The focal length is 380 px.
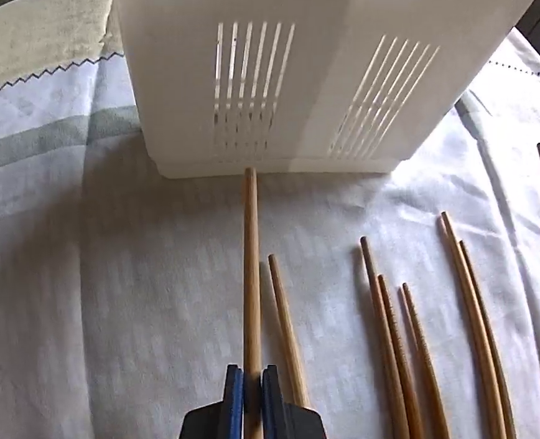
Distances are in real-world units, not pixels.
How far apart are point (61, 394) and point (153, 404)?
0.140 feet

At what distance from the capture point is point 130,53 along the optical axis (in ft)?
0.368

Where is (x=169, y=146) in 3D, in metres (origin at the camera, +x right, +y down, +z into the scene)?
(-0.043, -0.033, 0.162)

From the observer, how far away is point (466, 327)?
176 mm

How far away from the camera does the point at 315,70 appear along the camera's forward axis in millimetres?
129

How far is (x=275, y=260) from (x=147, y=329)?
65 mm

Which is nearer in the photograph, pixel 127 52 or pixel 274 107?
pixel 127 52

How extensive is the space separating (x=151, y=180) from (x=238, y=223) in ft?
0.164

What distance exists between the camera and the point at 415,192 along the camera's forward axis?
20.7 cm

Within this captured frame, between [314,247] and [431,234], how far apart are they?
69mm

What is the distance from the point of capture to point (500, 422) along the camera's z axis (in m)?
0.153

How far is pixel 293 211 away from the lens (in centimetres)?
19.0

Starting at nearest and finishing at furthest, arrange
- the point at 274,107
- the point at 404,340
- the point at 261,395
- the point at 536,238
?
the point at 261,395, the point at 274,107, the point at 404,340, the point at 536,238

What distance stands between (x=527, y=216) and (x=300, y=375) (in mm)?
189

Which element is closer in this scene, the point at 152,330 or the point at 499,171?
the point at 152,330

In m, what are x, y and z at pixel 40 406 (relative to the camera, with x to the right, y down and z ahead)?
(-0.101, 0.078, 0.131)

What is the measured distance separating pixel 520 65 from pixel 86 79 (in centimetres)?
39.1

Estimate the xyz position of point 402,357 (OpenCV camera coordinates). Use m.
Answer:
(0.062, 0.061, 0.162)

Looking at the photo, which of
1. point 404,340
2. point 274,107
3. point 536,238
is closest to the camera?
point 274,107

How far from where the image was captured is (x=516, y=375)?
169 mm

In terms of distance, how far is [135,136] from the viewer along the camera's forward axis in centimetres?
19.8

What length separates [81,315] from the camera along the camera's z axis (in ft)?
0.499

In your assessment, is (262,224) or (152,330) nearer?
(152,330)
